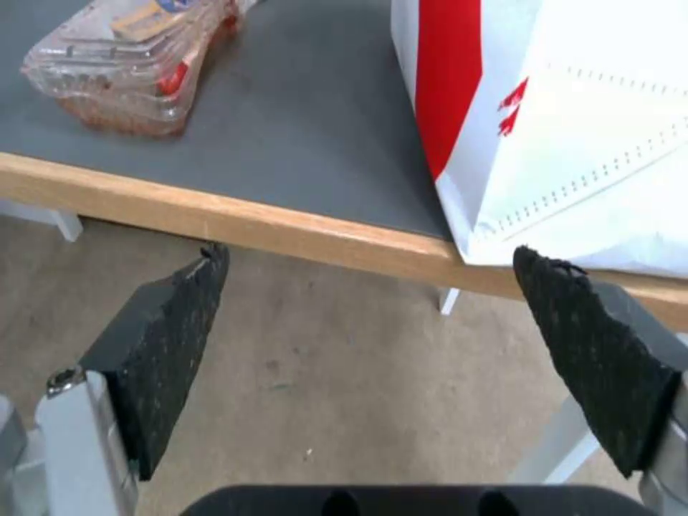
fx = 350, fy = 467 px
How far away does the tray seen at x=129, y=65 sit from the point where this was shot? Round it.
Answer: 26 cm
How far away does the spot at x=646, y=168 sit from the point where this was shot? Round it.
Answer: 18 cm
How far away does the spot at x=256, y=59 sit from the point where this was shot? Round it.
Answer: 35 cm
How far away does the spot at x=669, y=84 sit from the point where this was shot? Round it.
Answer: 16 cm
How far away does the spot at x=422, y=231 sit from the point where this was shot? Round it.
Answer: 24 cm
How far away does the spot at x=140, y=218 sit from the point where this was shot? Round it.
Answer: 24 cm
